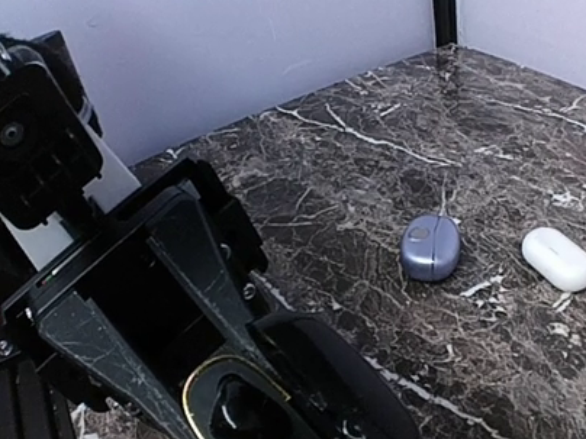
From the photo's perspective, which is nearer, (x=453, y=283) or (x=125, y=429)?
(x=125, y=429)

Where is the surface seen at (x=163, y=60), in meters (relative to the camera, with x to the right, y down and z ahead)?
(-0.173, -0.211, 0.623)

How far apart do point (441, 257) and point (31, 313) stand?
0.292 meters

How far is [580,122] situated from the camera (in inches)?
20.55

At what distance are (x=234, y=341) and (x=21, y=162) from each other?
0.252 feet

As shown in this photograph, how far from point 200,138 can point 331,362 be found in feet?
1.885

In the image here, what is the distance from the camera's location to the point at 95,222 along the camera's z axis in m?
0.171

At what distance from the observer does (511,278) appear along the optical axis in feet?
1.180

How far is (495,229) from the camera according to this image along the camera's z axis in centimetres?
40.8

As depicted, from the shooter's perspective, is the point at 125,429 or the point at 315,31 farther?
the point at 315,31

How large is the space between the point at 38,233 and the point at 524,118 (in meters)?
0.549

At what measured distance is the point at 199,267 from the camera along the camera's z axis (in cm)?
14.7

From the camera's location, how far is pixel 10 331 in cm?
15.9

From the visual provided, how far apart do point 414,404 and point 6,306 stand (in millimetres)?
240

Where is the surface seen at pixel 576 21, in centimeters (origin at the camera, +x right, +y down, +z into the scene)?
(39.6, -27.9, 58.1)

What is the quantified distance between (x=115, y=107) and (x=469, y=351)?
0.524 m

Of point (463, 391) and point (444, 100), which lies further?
point (444, 100)

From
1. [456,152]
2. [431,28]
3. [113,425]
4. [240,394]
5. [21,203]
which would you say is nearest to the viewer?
[240,394]

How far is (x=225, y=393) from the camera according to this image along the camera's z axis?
0.108 metres

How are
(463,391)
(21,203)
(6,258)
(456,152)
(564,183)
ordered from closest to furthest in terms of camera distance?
(21,203), (6,258), (463,391), (564,183), (456,152)

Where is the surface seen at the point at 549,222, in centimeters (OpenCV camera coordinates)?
(22.6, 0.3, 40.0)

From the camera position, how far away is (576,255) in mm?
334

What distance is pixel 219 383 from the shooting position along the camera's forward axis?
11.1 cm
